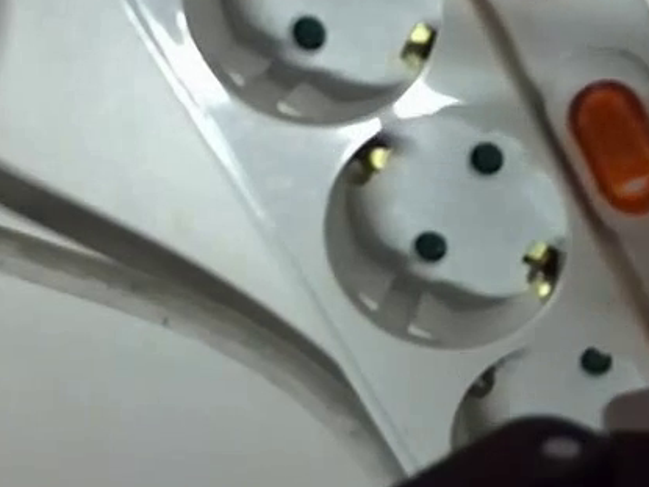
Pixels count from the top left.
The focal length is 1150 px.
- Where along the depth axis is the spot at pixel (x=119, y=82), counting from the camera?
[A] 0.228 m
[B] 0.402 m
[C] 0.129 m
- A
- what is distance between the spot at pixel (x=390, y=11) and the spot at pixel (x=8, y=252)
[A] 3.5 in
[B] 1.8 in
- A
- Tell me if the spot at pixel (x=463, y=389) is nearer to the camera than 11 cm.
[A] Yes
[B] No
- B
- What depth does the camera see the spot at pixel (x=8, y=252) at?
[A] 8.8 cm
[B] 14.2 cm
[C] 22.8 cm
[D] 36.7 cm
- C
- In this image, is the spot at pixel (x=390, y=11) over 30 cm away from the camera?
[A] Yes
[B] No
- B
